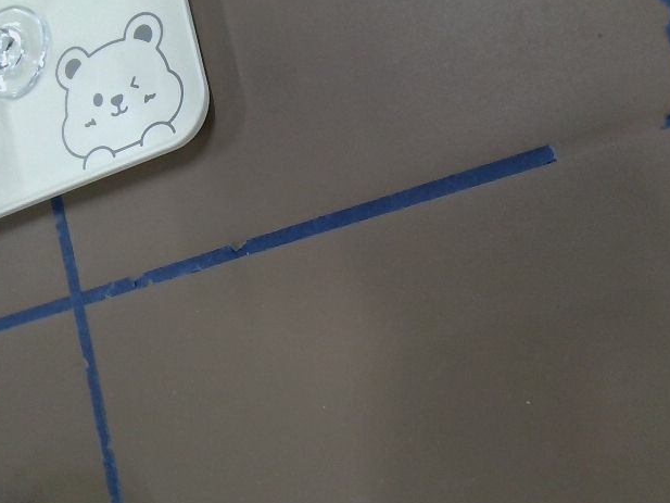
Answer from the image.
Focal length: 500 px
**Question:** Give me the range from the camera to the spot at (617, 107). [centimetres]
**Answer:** 25.9 cm

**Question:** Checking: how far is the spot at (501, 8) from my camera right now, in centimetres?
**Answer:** 27.8 cm

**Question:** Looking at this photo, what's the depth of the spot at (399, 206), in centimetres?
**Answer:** 29.2 cm

